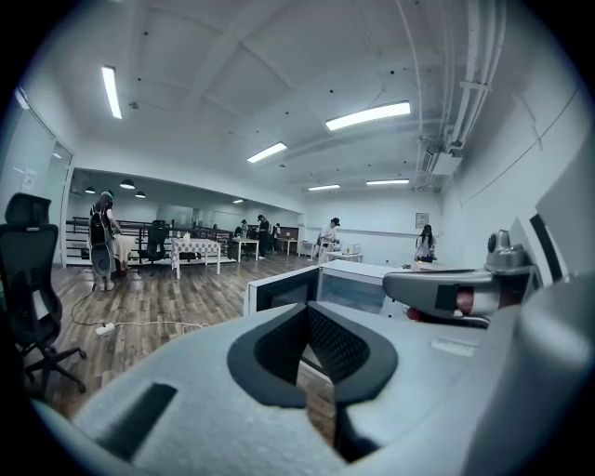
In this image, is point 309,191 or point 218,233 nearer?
point 218,233

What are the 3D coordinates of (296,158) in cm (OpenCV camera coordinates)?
(-17.9, -236.2, 401.0)

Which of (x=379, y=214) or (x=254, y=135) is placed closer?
(x=254, y=135)

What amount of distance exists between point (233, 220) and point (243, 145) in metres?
2.94

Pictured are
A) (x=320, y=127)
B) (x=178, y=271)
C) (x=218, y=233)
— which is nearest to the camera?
(x=178, y=271)

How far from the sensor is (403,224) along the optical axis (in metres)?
4.37

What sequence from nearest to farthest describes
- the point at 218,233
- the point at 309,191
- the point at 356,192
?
the point at 218,233 < the point at 356,192 < the point at 309,191

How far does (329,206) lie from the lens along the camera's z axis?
595.6 centimetres

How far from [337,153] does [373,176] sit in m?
1.53

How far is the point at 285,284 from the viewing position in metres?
0.43

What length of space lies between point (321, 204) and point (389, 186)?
113.60 inches

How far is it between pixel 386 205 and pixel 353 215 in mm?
1289

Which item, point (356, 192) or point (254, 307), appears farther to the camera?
point (356, 192)

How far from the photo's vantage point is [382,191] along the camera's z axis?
474.6 centimetres

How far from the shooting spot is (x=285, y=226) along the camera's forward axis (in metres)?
6.55

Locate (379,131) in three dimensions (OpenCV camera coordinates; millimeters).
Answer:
(1608, -2147, 2298)

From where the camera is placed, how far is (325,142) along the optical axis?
3064 millimetres

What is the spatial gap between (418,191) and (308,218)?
4665mm

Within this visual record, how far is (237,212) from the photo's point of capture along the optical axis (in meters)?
5.39

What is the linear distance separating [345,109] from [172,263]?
4437 mm

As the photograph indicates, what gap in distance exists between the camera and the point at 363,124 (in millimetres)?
2258

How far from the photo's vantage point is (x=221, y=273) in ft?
9.93

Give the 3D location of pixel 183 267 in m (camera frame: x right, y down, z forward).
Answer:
(-2.938, 0.802, 2.846)
